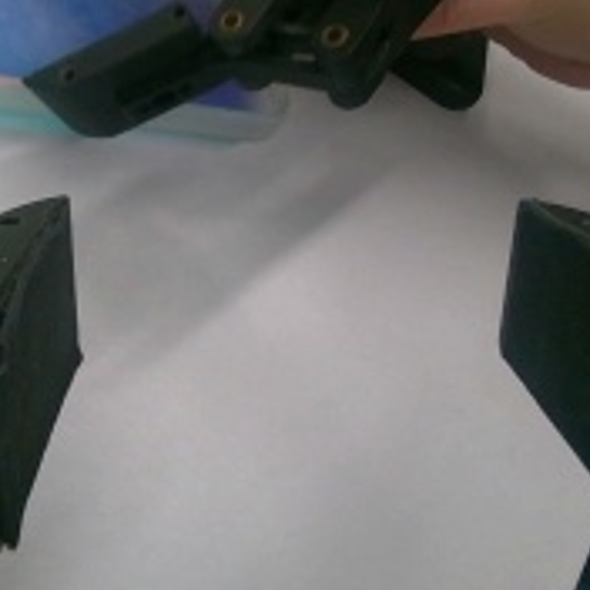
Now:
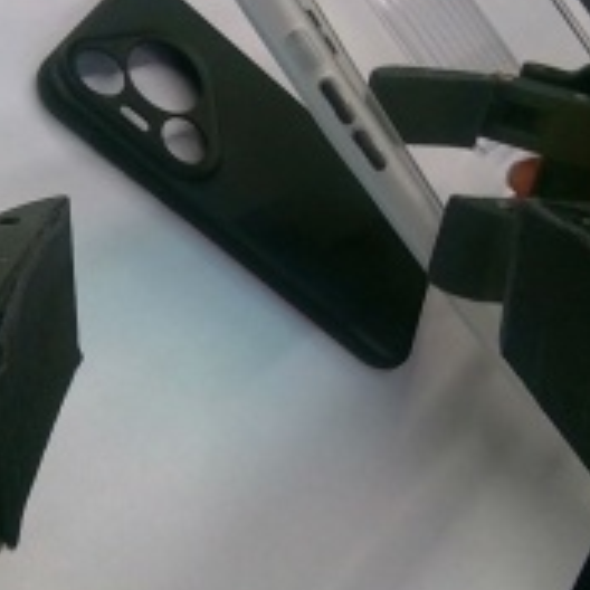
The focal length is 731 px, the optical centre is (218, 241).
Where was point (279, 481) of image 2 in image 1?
[377, 187]
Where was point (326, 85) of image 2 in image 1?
moved
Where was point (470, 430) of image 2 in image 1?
[553, 168]
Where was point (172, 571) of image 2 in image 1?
[289, 249]
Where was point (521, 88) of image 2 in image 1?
moved
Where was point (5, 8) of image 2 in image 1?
out of view
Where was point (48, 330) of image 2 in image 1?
on the gripper
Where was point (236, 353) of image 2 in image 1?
hidden
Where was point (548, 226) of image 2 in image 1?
on the gripper
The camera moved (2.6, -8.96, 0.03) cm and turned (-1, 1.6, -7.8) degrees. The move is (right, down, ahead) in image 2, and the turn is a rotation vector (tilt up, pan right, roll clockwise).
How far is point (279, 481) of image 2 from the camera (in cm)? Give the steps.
Same point in image 1: (377, 187)
Lens distortion: small
Corrected for the turn = (377, 187) rotated by (1, -1.6, 7.8) degrees = (363, 195)
Shift in y = 195 − 481 = -286 px
Pixels from centre = 195 − 241 = -46 px
Depth = (focal length × move down − pixels from centre × move ahead) ÷ shift = (731 × (-8.96) − (-46) × 0.03) ÷ (-286) = (-6549.76 − (-1.38)) ÷ (-286) = -6548.38 ÷ (-286) = 22.9 cm
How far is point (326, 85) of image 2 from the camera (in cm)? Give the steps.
Same point in image 1: it moved, so can't triangulate
Depth ≈ 14.9 cm
